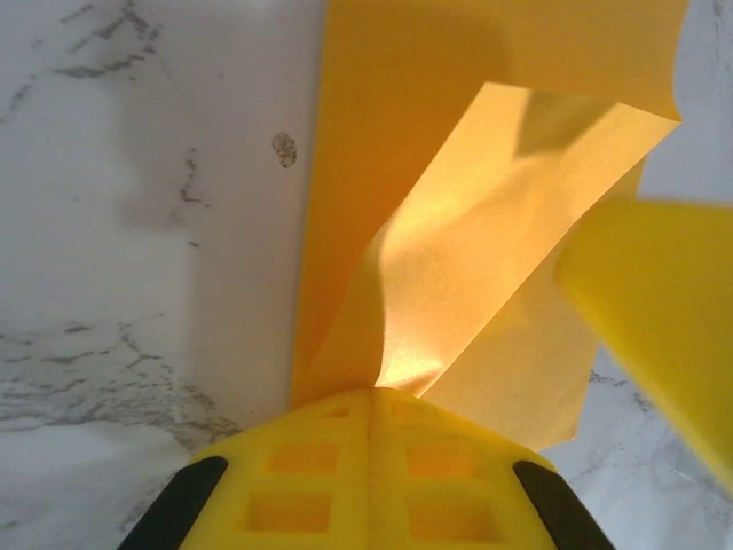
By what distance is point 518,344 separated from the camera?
114 mm

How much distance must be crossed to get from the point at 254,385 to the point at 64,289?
0.033 meters

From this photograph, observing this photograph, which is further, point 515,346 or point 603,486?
point 603,486

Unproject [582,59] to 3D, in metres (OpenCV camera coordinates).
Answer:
(0.048, -0.047, 0.098)

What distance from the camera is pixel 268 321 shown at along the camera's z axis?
3.02 inches

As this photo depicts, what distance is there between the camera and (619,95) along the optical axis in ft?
0.353

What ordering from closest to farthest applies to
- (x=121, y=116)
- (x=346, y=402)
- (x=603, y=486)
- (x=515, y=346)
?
(x=121, y=116) → (x=346, y=402) → (x=515, y=346) → (x=603, y=486)

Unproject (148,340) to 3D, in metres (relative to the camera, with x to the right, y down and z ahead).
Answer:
(-0.033, 0.010, 0.067)

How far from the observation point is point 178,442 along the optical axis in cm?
7.4

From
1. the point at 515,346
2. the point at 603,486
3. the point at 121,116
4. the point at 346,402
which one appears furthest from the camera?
the point at 603,486

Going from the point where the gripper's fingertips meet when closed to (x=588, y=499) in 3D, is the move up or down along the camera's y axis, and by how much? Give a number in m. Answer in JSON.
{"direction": "down", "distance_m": 0.051}

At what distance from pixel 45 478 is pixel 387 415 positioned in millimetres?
53

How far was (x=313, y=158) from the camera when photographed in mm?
73

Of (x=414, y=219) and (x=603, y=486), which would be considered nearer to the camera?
(x=414, y=219)

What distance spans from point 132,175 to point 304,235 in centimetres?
2.7

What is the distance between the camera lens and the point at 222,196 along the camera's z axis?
67mm

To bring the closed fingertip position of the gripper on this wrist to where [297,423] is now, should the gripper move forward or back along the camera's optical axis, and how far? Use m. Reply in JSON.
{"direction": "back", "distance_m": 0.021}

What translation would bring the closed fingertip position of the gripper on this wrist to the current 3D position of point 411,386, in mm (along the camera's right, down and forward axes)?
(9, -5, 3)

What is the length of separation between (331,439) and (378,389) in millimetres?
21

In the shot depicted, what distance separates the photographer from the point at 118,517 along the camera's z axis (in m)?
0.072

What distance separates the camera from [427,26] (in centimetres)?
7.7

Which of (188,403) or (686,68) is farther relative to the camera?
(686,68)

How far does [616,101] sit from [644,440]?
0.431 feet

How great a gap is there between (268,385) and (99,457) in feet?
0.091

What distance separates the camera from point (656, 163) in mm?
124

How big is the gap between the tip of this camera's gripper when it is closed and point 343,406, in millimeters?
16

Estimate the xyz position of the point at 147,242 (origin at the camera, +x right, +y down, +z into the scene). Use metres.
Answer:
(-0.031, -0.004, 0.064)
